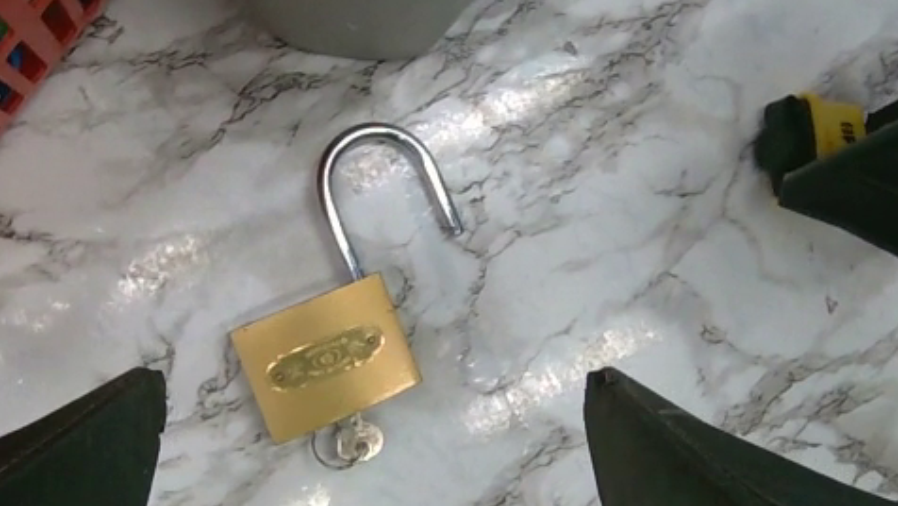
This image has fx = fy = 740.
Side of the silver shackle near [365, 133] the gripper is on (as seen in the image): right
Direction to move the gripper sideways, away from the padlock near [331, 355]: right.
